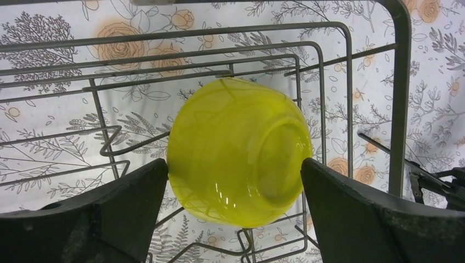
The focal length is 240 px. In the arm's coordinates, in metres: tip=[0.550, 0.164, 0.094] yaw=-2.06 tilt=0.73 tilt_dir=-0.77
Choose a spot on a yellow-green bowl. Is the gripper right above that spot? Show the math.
Yellow-green bowl: at (238, 150)
Going straight down, the gripper lands at: (233, 163)
Gap right in the image ≈ 0.000 m
Gap up in the image ≈ 0.011 m
Image right, in the arm's axes = (cos(yaw), sin(yaw)) = (cos(-2.06), sin(-2.06)) = (-0.470, -0.883)
Image up, in the arm's axes = (-sin(yaw), cos(yaw)) = (0.883, -0.470)
Move = gap right * image right + gap up * image up = 0.000 * (-0.470, -0.883) + 0.011 * (0.883, -0.470) = (0.010, -0.005) m
New position = tip + move = (0.550, 0.164) + (0.010, -0.005) = (0.560, 0.159) m
Length of the move = sqrt(0.010^2 + (-0.005)^2) = 0.011 m
Lined up (within 0.02 m)? 0.011 < 0.02, so yes
